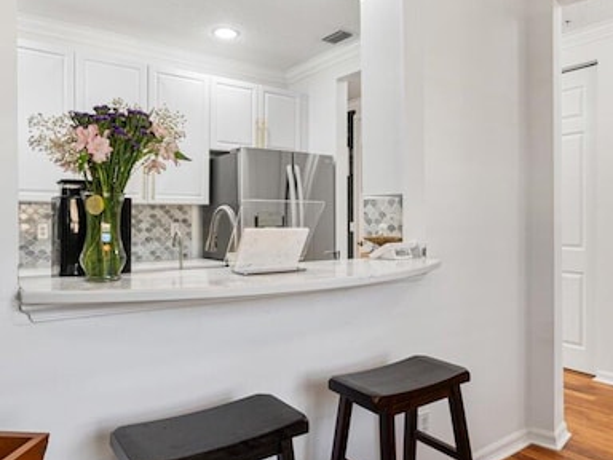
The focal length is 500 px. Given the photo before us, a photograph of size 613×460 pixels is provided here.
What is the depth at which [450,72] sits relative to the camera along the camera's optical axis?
7.56 ft

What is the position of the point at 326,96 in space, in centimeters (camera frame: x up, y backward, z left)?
(110, -415, -17)

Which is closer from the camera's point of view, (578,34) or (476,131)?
(476,131)

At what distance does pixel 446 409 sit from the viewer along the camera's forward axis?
2.28 m

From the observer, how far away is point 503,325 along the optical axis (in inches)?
101

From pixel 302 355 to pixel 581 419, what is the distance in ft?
7.26

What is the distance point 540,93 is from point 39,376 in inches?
103

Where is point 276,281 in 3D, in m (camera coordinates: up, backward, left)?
(-0.15, -1.45, 0.08)

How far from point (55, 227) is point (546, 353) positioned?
7.98ft

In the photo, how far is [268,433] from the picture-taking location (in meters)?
1.28

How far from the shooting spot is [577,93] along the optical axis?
3767mm

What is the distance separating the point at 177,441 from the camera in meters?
1.21

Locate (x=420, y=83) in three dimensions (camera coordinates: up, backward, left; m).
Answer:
(0.64, -2.19, -0.50)

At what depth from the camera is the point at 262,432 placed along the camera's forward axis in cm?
127

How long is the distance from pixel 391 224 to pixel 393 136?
16.8 inches

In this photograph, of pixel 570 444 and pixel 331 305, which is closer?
pixel 331 305

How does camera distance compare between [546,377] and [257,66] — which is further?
[257,66]

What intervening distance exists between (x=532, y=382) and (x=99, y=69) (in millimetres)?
3361

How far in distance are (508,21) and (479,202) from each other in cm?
99

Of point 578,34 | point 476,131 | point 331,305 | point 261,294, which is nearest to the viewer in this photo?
point 261,294

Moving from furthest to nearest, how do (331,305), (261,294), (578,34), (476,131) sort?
(578,34), (476,131), (331,305), (261,294)

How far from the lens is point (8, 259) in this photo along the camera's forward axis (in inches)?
48.2

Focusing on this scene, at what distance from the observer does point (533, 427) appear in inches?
106
